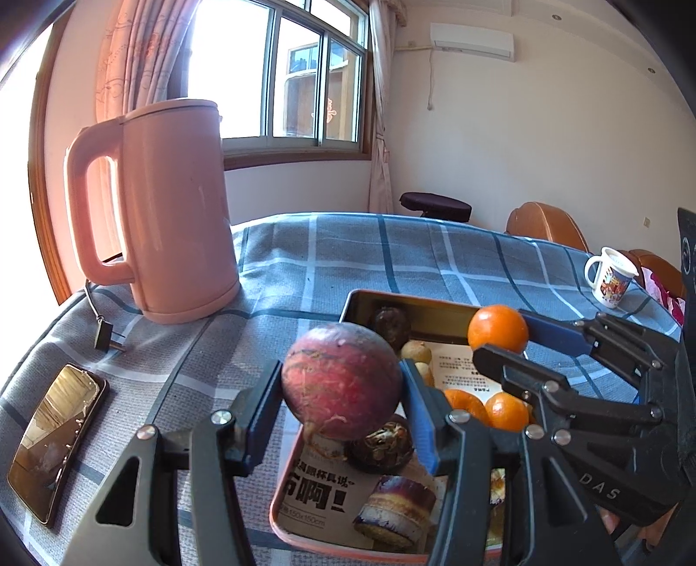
how far the dark brown fruit at (383, 446) from the blue checked tablecloth at (391, 252)
Use inches.
Answer:
Approx. 11.4 in
Which is the more distant of the dark passion fruit at (391, 325) and the blue checked tablecloth at (391, 252)?
Answer:
The blue checked tablecloth
The pink kettle at (173, 209) is further than the round red-purple fruit at (342, 383) by how much? Use inches.
Answer:
Approx. 4.9 in
Would the pink tray at (283, 523) be farther from the viewpoint than the dark brown fruit at (383, 446)? Return a boolean.
Answer:
False
camera to the point at (565, 254) distance pls
Use inches.
Answer:
Approx. 15.9 in
Compare the point at (148, 368) with the point at (288, 380): which one is closer to the camera?
Answer:
The point at (288, 380)
Of the point at (389, 399) and the point at (539, 195), is the latter farther from the camera? Return a boolean.
Answer:
True
Tell me if the point at (145, 183) is nearer to the camera than 5 in. Return a boolean.
Answer:
False
